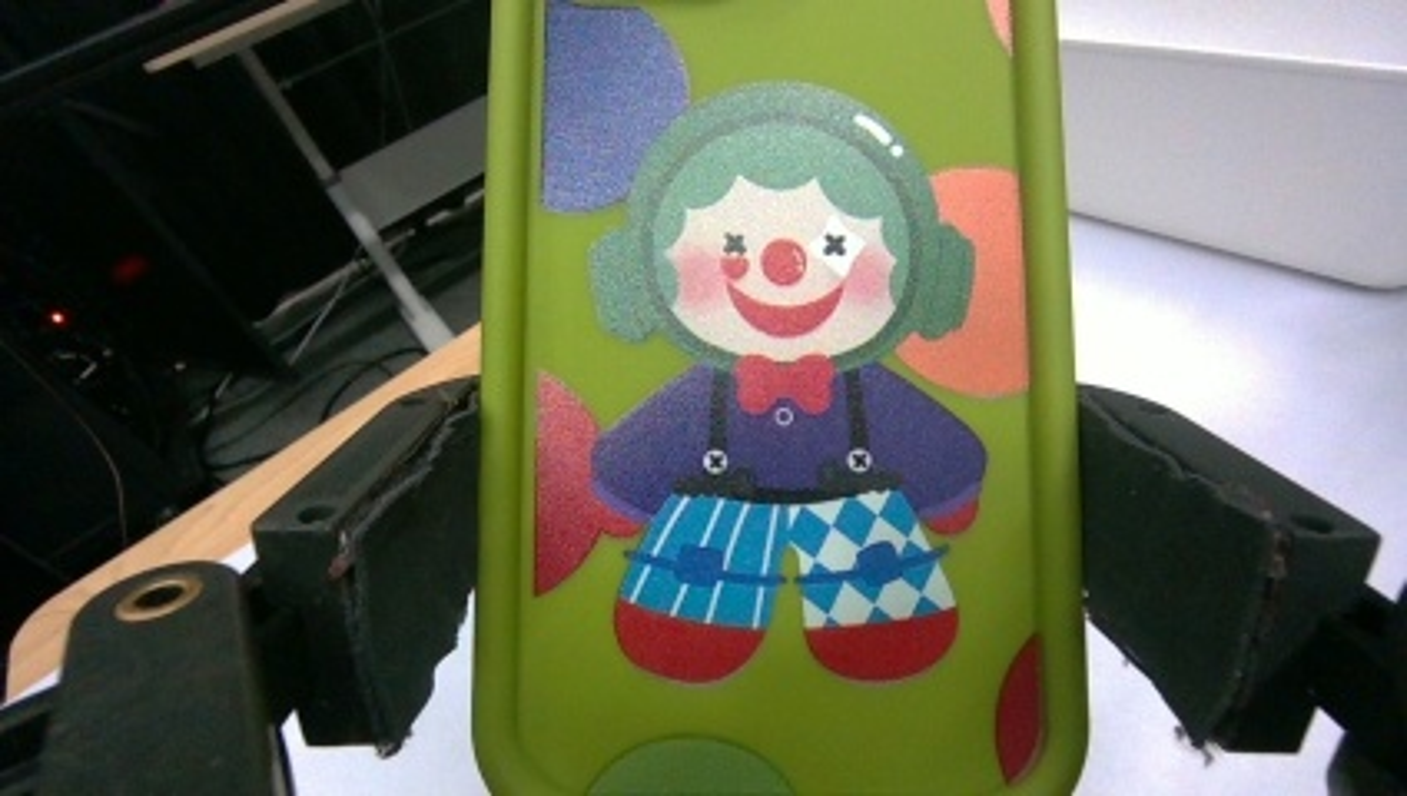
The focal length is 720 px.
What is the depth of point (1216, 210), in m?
0.321
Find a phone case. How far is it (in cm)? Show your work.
Location: (778, 615)
Opposite edges: (482, 396), (1073, 396)
Span in pixels = 1073 - 482 = 591 px
True span ≈ 6.8 cm
Depth = focal length · true span / span in pixels = 720 · 6.8 / 591 = 8.3 cm
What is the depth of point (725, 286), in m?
0.084
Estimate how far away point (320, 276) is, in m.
2.032
